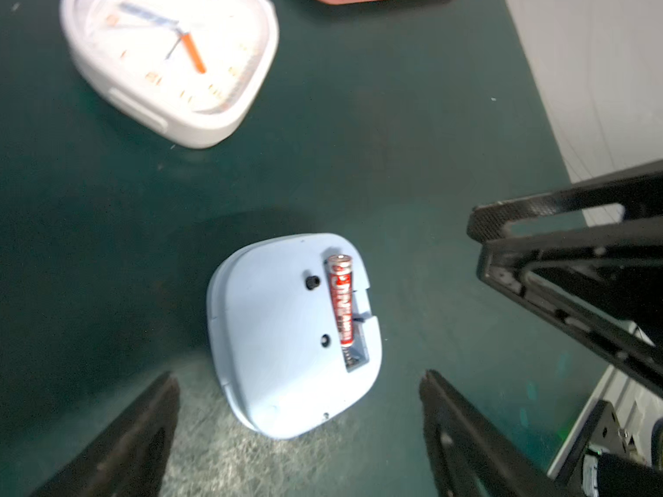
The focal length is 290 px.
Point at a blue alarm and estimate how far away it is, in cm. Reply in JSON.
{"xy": [278, 335], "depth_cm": 13.7}
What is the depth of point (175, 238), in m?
0.16
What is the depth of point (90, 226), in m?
0.14
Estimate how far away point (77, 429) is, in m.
0.12
